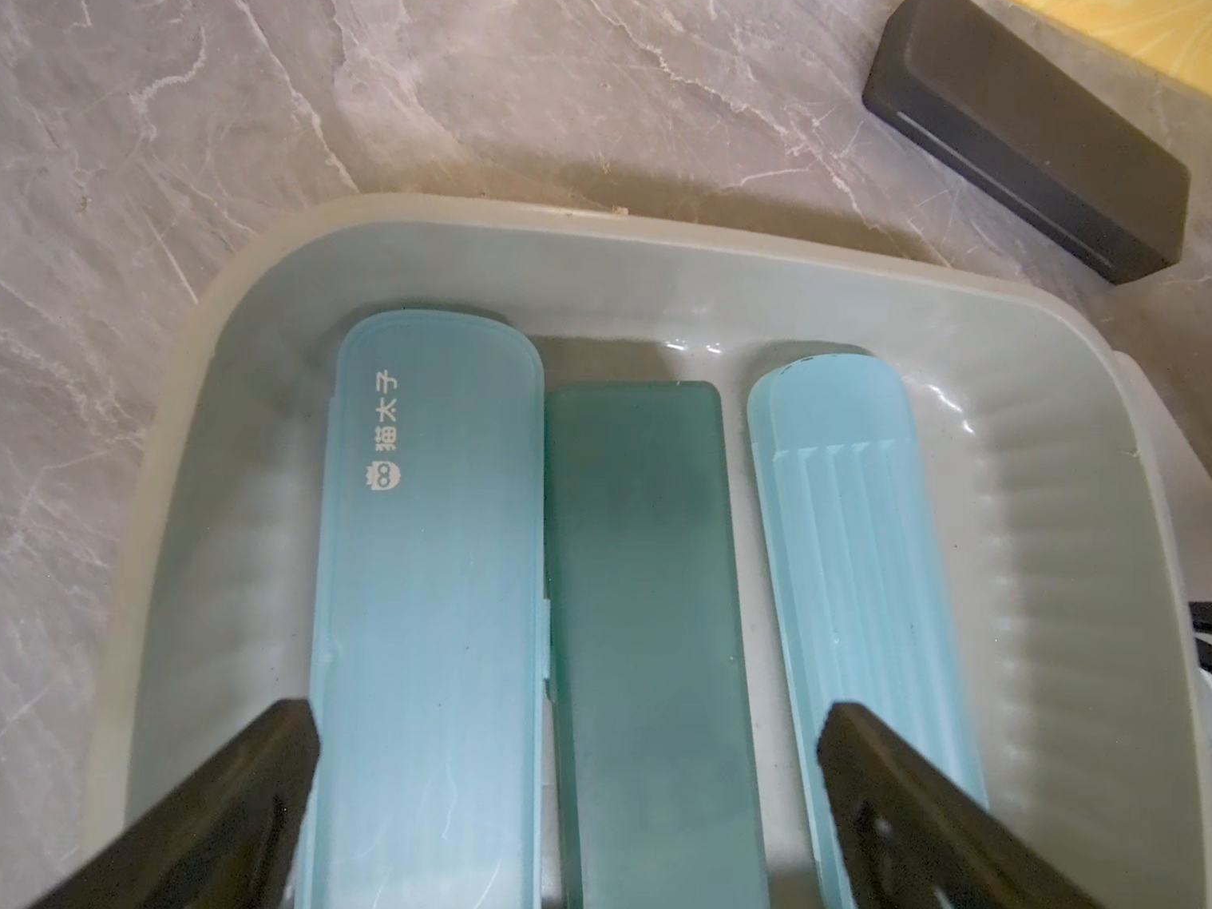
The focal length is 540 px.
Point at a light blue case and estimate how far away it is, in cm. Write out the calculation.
Location: (418, 847)
Opposite edges: (315, 614), (547, 621)
Apparent size = √((547 − 315)² + (621 − 614)²) = 232 px
True size ≈ 7.6 cm
Distance = focal length × true size / apparent size = 540 × 7.6 / 232 = 17.7 cm
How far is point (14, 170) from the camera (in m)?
0.190
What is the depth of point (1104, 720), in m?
0.223
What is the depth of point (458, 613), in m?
0.179
